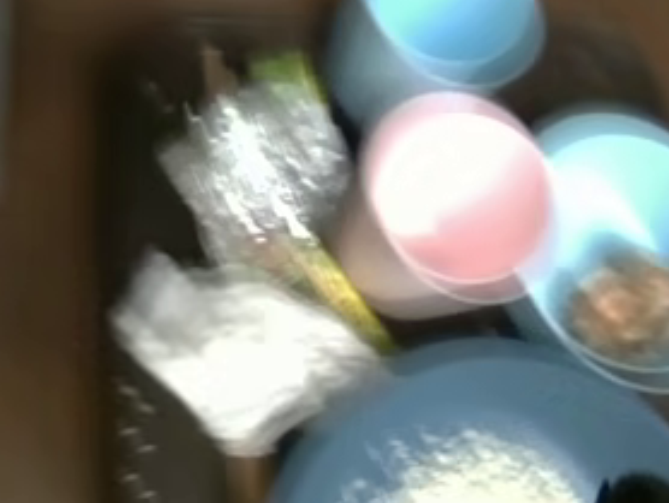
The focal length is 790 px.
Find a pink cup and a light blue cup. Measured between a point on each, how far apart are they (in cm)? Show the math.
Pink cup: pixel (443, 241), depth ≈ 29.6 cm
Light blue cup: pixel (436, 32), depth ≈ 36.6 cm
Offset across the image ≈ 9.9 cm
Depth offset = 36.6 - 29.6 = 7.0 cm
Straight-line distance = √(offset across the image² + depth offset²) = √(9.9² + 7.0²) = 12.1 cm
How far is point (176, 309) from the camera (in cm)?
32.1
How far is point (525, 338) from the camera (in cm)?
37.2
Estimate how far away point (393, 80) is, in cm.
32.6
